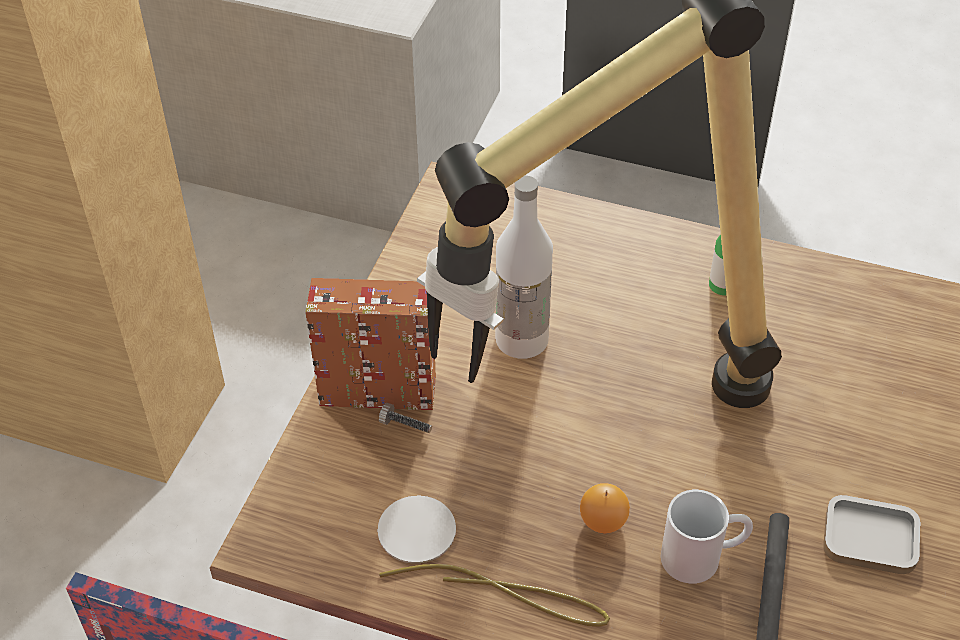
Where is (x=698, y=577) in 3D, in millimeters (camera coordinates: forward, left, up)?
(1729, -270, -318)

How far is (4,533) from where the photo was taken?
272.0 cm

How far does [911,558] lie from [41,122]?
54.46 inches

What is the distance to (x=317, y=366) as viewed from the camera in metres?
1.86

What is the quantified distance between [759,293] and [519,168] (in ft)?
1.47

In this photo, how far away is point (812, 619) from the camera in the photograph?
67.10 inches

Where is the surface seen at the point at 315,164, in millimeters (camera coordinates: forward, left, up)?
(3178, 373, 353)

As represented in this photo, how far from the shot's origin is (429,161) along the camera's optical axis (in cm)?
314.3

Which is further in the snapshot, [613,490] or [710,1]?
[613,490]

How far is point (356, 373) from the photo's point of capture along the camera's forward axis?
1.87 m

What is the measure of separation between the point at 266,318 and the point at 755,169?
1690mm

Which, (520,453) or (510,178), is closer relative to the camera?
(510,178)

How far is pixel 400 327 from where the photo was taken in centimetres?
179.4

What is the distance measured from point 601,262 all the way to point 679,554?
55.2 centimetres

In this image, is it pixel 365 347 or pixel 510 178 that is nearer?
pixel 510 178

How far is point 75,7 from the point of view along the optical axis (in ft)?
6.76

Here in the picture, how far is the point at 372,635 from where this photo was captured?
2569mm

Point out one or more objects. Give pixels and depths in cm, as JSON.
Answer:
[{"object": "bottle", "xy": [524, 277], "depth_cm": 185.6}, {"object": "box", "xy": [370, 343], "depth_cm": 182.0}]
